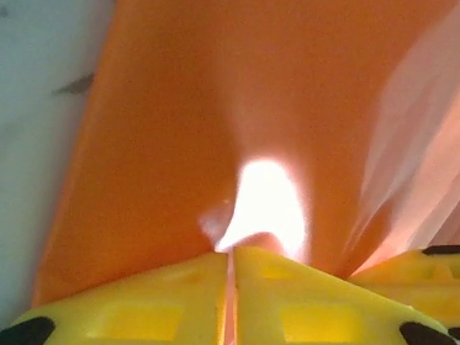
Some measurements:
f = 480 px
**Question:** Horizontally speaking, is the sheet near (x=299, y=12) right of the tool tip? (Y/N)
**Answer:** Y

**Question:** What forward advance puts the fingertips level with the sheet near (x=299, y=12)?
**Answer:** about 11 mm

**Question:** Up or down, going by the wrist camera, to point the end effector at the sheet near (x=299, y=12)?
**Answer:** up

